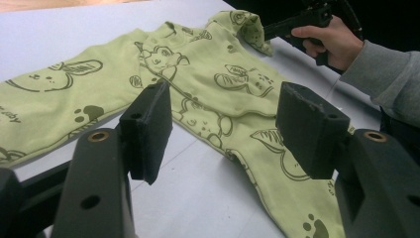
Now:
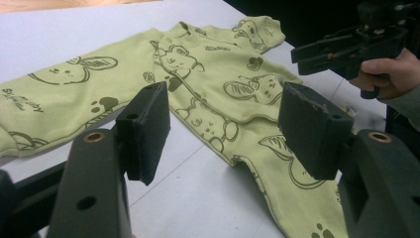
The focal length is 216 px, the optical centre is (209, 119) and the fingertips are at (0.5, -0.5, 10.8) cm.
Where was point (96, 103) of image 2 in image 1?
[80, 112]
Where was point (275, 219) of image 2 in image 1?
[267, 209]
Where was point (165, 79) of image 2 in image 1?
[153, 82]
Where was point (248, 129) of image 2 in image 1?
[241, 122]
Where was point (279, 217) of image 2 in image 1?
[271, 207]
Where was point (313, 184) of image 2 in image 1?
[305, 176]
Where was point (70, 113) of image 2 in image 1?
[51, 122]
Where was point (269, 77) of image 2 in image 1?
[258, 72]
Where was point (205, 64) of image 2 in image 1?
[192, 64]
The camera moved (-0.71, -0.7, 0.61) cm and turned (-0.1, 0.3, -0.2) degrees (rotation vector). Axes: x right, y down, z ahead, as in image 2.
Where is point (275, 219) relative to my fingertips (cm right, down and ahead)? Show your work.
Same point in image 1: (267, 209)
Lens distortion: small
Corrected for the turn = (267, 209) rotated by (0.1, -0.3, 0.2) degrees = (265, 209)
Parallax in x = 265 − 275 = -10 px
Pixels from centre = 265 − 209 = 56 px
Depth = (focal length × move right − pixels from centre × move ahead) / parallax = (216 × (-0.71) − 56 × 0.61) / (-10) = (-153.36 − 34.16) / (-10) = -187.52 / (-10) = 18.8 cm
Right of the camera ≈ 5.8 cm
Down from the camera ≈ 8.8 cm
Offset = (right, down, depth) − fingertips = (5.8, 8.8, 18.8) − (0.5, -0.5, 10.8) = (5.3, 9.3, 8.0) cm
Would closing now pinch that exact spot? no
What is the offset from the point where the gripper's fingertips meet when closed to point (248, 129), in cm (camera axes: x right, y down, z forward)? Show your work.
Same point in image 1: (241, 122)
Lens distortion: small
Corrected for the turn = (241, 122) rotated by (0.1, -0.3, 0.2) degrees = (240, 122)
Parallax in x = 240 − 248 = -8 px, too small to triangulate
Depth by eye ≈ 25.7 cm
Right of the camera = (x − centre x) × depth / focal length = (248 − 209) × 25.7 / 216 = 4.6 cm
Down from the camera = (y − centre y) × depth / focal length = (129 − 119) × 25.7 / 216 = 1.2 cm
Offset = (right, down, depth) − fingertips = (4.6, 1.2, 25.7) − (0.5, -0.5, 10.8) = (4.1, 1.7, 14.9) cm
Would closing now pinch that exact spot? no
